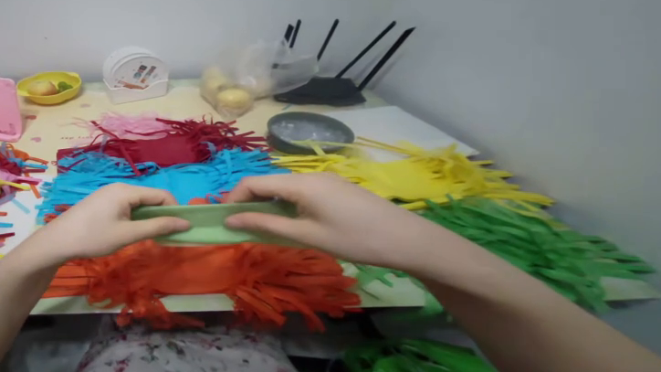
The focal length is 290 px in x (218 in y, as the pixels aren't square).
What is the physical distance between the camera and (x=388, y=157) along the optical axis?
78.9 centimetres

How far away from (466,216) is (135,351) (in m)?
0.647

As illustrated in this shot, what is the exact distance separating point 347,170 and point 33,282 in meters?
0.602

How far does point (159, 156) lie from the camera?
0.557m

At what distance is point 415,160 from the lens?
2.664 ft

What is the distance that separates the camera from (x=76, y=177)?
1.399 ft

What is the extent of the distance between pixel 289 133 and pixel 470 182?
32.3cm

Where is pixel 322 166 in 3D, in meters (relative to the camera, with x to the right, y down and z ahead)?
(-0.005, -0.047, 0.670)

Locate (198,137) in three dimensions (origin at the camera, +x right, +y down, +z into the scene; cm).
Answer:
(-23.1, -13.2, 62.7)

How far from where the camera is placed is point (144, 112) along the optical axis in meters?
0.635

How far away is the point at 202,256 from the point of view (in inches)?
17.86

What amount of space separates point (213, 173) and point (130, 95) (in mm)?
434

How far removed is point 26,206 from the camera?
0.358 m

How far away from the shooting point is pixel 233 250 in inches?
19.17

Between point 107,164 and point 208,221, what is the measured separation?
0.350 metres

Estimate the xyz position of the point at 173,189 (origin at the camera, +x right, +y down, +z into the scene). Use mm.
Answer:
(-239, 20, 522)

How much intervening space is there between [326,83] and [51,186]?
2.698 ft

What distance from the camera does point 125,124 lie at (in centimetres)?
59.5
